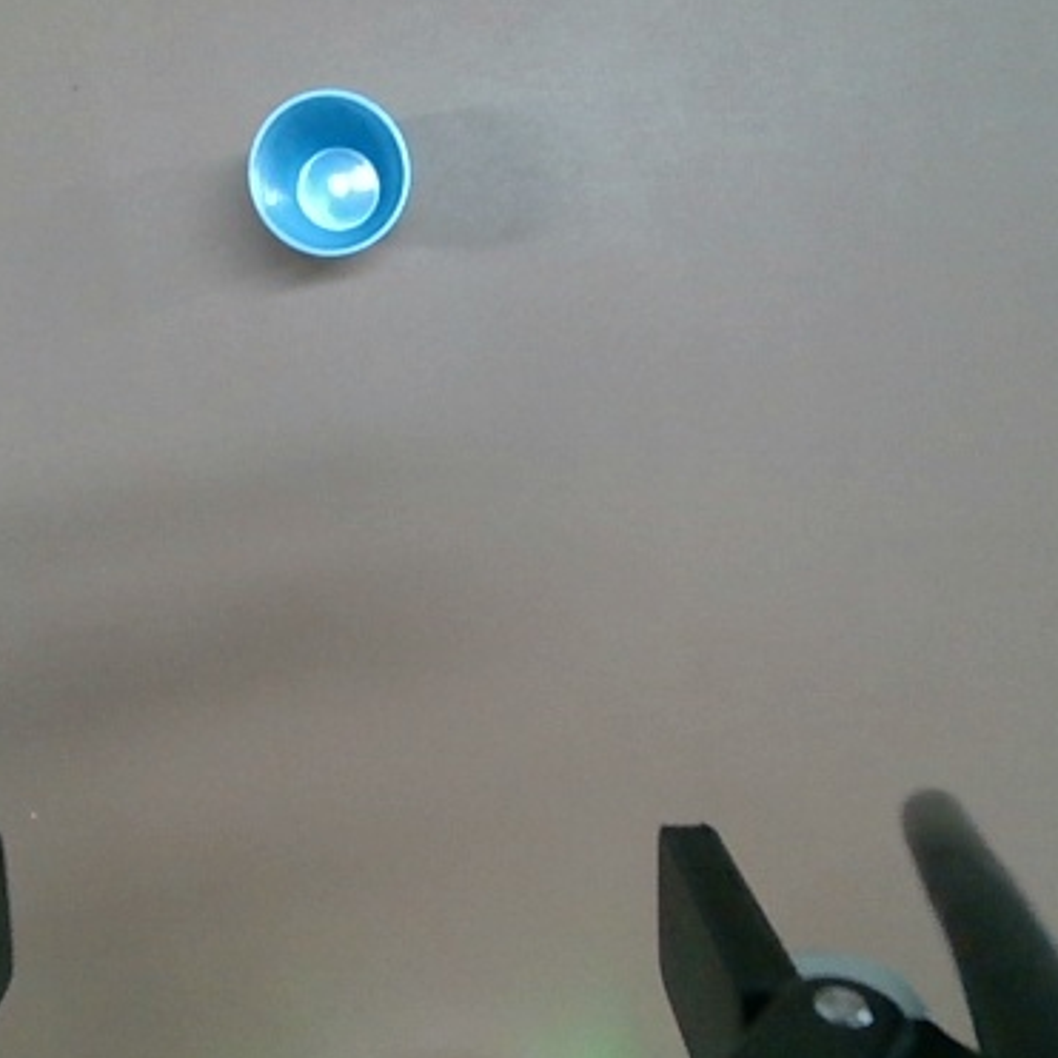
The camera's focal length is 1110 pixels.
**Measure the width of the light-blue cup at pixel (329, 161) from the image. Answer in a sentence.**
I'd estimate 8.4 cm.

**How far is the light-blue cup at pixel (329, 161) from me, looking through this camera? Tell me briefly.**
Somewhere near 61.3 cm.

